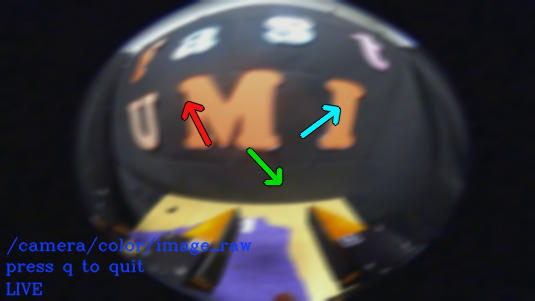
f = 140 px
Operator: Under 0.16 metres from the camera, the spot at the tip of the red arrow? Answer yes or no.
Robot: no
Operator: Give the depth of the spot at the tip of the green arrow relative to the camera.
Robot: 0.578 metres
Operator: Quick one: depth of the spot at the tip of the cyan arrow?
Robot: 0.411 metres
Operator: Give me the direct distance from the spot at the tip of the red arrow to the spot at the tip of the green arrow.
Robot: 0.511 metres
